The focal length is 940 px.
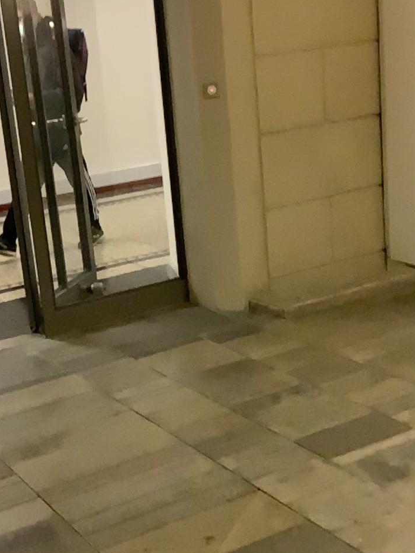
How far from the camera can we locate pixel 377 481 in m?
3.12

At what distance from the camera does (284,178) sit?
497 centimetres

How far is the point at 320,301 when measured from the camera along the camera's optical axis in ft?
16.4

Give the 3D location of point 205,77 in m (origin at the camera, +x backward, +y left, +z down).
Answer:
(-4.76, 0.01, -1.02)

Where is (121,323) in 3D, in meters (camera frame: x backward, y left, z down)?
(-4.92, 0.45, 0.25)

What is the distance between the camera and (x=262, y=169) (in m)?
4.89

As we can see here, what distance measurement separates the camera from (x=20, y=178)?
466cm

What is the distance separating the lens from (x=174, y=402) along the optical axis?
392 centimetres

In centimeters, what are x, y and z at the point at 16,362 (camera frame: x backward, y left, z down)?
(-451, 93, 42)

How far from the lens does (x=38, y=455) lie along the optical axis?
350 cm

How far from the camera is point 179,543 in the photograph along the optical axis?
9.25ft

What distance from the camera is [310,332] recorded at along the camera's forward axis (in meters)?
4.62
